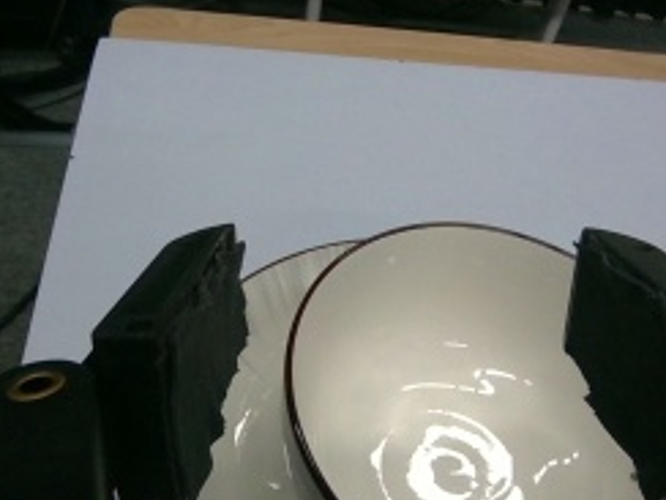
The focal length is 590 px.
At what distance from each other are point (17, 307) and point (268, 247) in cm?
85.9

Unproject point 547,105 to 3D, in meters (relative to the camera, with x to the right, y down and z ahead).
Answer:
(0.149, -0.101, 0.408)

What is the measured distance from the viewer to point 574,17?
232.2cm

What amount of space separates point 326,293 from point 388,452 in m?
0.072

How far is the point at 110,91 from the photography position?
338mm

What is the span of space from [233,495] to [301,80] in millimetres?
271

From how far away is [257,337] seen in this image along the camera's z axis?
210 millimetres

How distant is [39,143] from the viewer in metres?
1.271

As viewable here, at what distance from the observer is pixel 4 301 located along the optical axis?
977 mm

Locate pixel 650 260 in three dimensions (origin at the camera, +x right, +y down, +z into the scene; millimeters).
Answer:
(47, 2, 86)

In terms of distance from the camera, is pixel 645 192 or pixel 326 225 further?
pixel 645 192

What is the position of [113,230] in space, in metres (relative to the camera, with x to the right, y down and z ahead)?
(-0.096, -0.008, 0.262)

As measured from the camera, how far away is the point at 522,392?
0.689 feet

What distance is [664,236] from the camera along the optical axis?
32.0 centimetres

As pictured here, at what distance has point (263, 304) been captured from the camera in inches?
8.38

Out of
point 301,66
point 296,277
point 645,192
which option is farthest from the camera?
point 301,66

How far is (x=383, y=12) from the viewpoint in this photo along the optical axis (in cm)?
198.3

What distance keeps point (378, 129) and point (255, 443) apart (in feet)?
0.701

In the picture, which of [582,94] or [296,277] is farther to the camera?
[582,94]

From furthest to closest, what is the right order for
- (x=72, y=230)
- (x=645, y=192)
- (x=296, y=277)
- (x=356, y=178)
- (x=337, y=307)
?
1. (x=645, y=192)
2. (x=356, y=178)
3. (x=72, y=230)
4. (x=296, y=277)
5. (x=337, y=307)

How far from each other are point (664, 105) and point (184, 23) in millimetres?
370

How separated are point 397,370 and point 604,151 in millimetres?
254

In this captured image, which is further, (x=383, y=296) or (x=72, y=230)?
(x=72, y=230)
